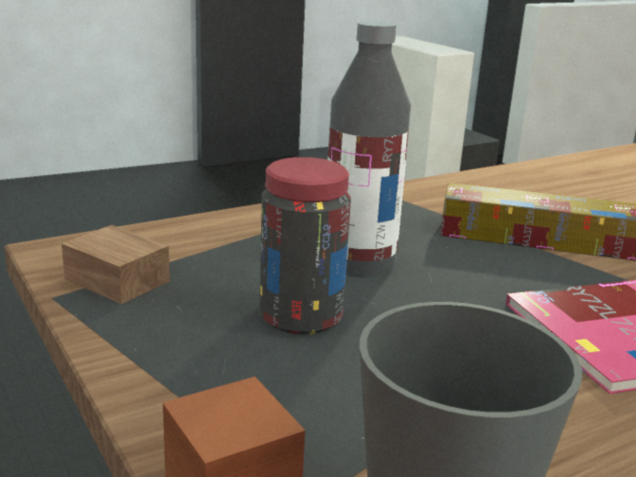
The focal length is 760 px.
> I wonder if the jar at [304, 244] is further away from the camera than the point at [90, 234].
Nope.
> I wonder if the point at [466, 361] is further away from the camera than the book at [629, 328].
Nope.
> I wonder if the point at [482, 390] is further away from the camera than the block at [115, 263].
Nope.
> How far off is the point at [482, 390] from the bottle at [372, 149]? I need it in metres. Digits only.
0.270
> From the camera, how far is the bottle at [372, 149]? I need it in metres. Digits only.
0.592
